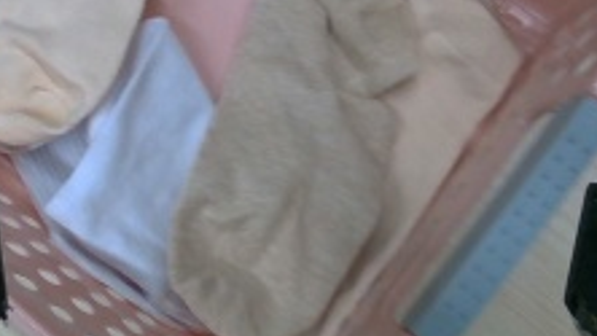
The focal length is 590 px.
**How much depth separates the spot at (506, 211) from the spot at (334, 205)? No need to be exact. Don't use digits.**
Six centimetres.

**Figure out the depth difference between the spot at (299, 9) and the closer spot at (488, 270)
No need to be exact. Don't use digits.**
Eight centimetres.

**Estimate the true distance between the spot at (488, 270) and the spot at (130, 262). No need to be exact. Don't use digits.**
Twelve centimetres.

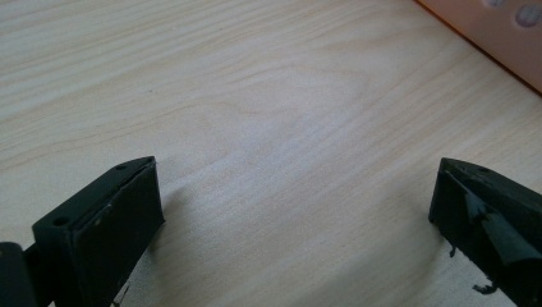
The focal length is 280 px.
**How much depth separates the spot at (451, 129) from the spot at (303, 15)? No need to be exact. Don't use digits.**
Three centimetres.

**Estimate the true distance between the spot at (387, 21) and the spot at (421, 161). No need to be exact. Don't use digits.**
Nine centimetres.

